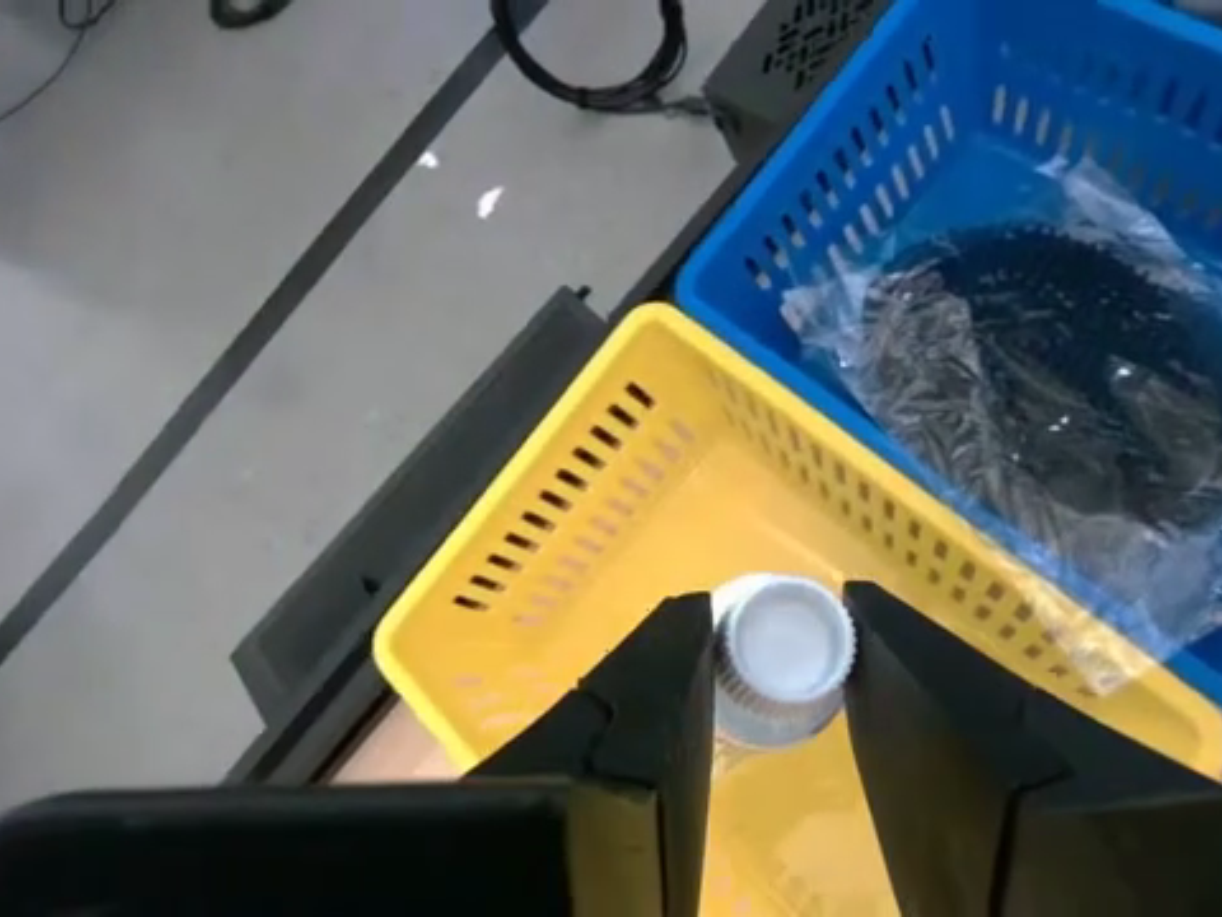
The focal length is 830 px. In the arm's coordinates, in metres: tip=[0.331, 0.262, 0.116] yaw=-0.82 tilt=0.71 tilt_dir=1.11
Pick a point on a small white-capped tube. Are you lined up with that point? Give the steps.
Small white-capped tube: at (782, 640)
Going straight down, the gripper lands at: (772, 610)
Offset right in the image ≈ 0.004 m
Offset up in the image ≈ -0.006 m
Image right, in the arm's axes = (cos(yaw), sin(yaw)) = (cos(-0.82), sin(-0.82)) = (0.682, -0.731)
Image up, in the arm's axes = (-sin(yaw), cos(yaw)) = (0.731, 0.682)
Move = offset right * image right + offset up * image up = 0.004 * (0.682, -0.731) + (-0.006) * (0.731, 0.682) = (-0.002, -0.007) m
Goal = tip + move = (0.331, 0.262) + (-0.002, -0.007) = (0.329, 0.255) m
Distance to move = sqrt((-0.002)^2 + (-0.007)^2) = 0.007 m
Lined up (within 0.02 m)? 0.007 < 0.02, so yes
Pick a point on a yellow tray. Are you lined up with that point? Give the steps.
Yellow tray: at (543, 541)
Going straight down, the gripper lands at: (772, 610)
Offset right in the image ≈ -0.078 m
Offset up in the image ≈ 0.032 m
Image right, in the arm's axes = (cos(yaw), sin(yaw)) = (cos(-0.82), sin(-0.82)) = (0.682, -0.731)
Image up, in the arm's axes = (-sin(yaw), cos(yaw)) = (0.731, 0.682)
Move = offset right * image right + offset up * image up = -0.078 * (0.682, -0.731) + 0.032 * (0.731, 0.682) = (-0.030, 0.079) m
Goal = tip + move = (0.331, 0.262) + (-0.030, 0.079) = (0.301, 0.341) m
Distance to move = sqrt((-0.030)^2 + 0.079^2) = 0.085 m
Lined up (within 0.02 m)? 0.085 >= 0.02, so no
